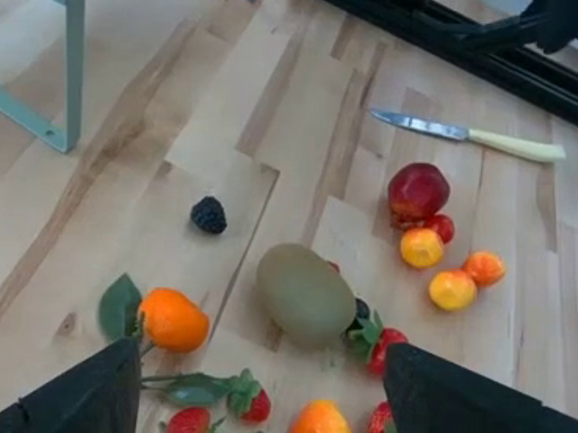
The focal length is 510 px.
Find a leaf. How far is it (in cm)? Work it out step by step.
Position in the image: (122, 297)
Endpoints: (100, 329), (139, 290)
Apparent size = sqrt((139 - 100)^2 + (329 - 290)^2) = 55 px
Actual size: about 3.4 cm
Distance = focal length * actual size / apparent size = 510 * 3.4 / 55 = 31.5 cm
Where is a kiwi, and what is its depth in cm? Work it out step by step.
Position in the image: (306, 297)
Endpoints: (264, 256), (342, 334)
Apparent size = sqrt((342 - 264)^2 + (334 - 256)^2) = 110 px
Actual size: about 7.1 cm
Distance = focal length * actual size / apparent size = 510 * 7.1 / 110 = 32.9 cm
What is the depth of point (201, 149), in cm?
40.7
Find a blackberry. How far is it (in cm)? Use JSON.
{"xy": [205, 212], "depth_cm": 35.7}
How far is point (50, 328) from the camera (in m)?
0.303
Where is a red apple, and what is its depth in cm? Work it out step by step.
Position in the image: (419, 184)
Endpoints: (419, 163), (419, 223)
Apparent size = 223 - 163 = 60 px
Actual size: about 4.8 cm
Distance = focal length * actual size / apparent size = 510 * 4.8 / 60 = 40.8 cm
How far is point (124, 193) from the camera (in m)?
0.366
